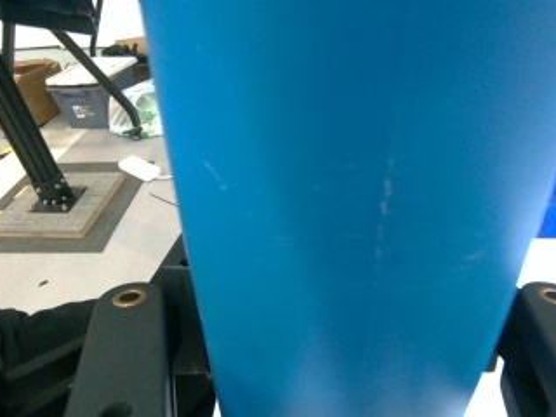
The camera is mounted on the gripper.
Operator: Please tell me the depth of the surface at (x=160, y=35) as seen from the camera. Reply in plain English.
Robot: The depth is 4.1 centimetres.
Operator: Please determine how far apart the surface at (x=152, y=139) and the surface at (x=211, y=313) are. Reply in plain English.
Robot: approx 212.4 centimetres
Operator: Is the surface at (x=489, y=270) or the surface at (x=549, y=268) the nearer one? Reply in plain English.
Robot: The surface at (x=489, y=270) is closer.
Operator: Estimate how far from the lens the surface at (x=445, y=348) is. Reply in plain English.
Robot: Depth: 6.0 centimetres.
